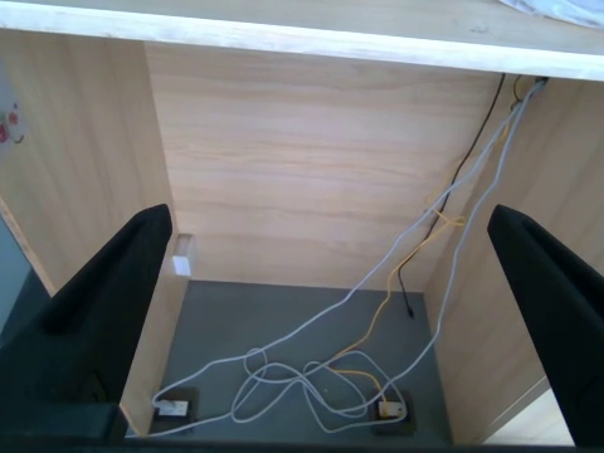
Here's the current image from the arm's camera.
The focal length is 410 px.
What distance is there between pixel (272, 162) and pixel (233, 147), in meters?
approx 0.09 m
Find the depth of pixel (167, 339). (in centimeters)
About 109 cm from the camera.
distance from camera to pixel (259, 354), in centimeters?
That's 114 cm.
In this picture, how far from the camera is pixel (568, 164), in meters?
It's about 0.71 m away.
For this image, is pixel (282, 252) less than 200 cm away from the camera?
yes
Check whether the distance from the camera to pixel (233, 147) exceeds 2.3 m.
no
